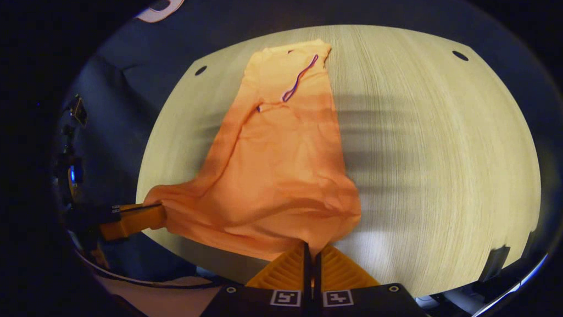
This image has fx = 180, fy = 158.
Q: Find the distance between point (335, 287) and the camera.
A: 68 mm
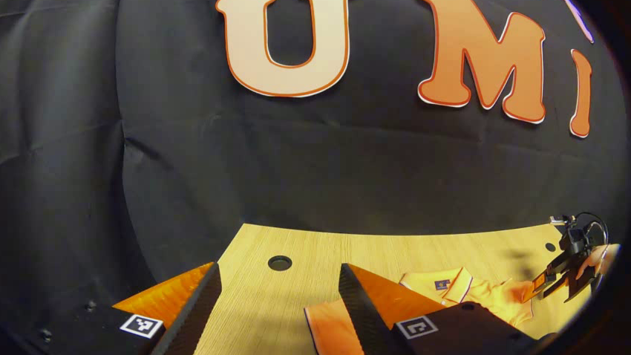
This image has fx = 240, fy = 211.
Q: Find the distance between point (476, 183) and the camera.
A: 469 mm
